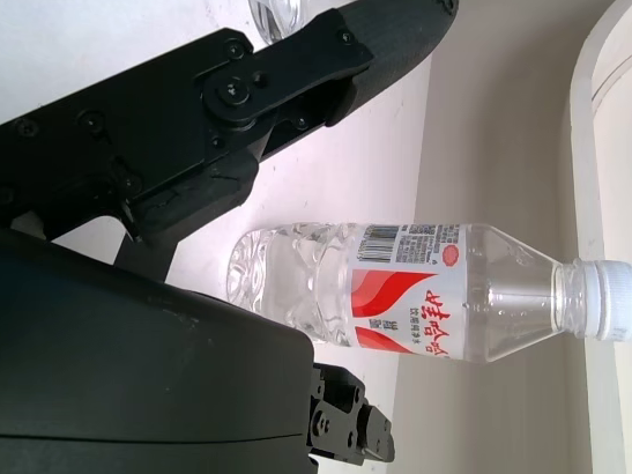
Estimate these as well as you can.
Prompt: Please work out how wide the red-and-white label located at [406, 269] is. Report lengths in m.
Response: 0.046 metres

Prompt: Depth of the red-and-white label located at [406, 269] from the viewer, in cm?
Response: 19.0 centimetres

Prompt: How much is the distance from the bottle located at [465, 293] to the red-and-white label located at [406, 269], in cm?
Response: 2.5 centimetres

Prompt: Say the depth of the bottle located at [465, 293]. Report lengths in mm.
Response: 178 millimetres

